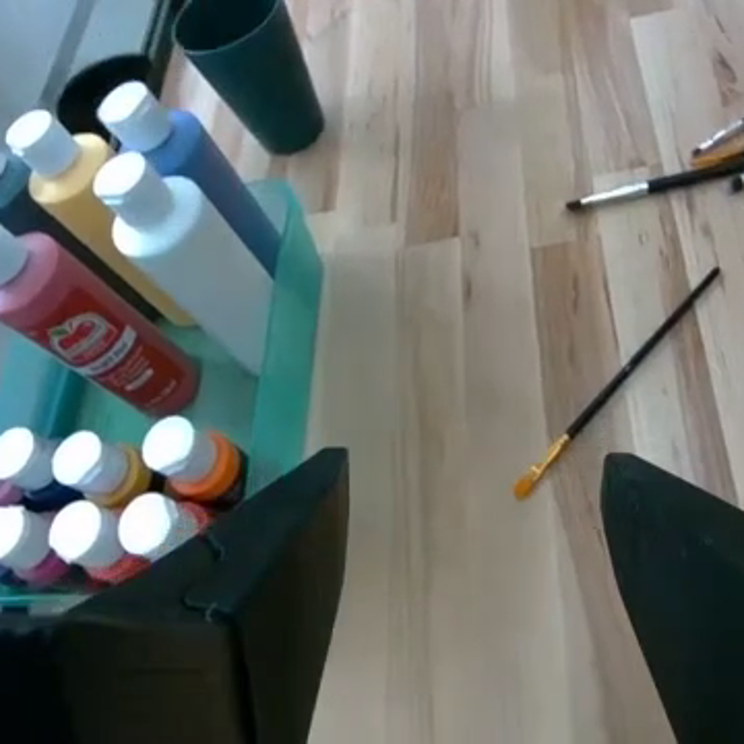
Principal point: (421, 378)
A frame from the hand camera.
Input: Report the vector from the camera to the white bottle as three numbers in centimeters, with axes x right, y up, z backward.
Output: (-11.3, 7.0, -31.3)
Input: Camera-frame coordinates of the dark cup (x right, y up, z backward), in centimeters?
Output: (-11.4, 20.5, -44.9)
